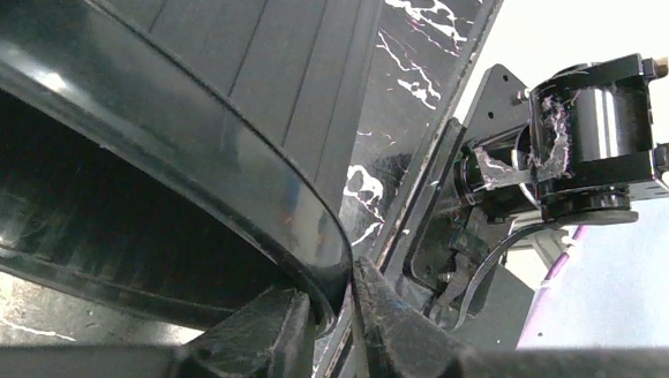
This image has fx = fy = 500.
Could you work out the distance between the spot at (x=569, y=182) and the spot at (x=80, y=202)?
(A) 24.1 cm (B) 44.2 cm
(A) 24.1 cm
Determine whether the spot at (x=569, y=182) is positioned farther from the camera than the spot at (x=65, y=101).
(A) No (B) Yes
(B) Yes
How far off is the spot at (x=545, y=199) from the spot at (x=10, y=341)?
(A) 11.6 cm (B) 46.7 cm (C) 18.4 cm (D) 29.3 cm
(D) 29.3 cm
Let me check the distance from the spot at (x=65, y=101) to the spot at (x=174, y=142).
1.8 cm
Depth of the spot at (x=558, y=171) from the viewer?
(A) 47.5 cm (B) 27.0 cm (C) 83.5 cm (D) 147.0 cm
(B) 27.0 cm
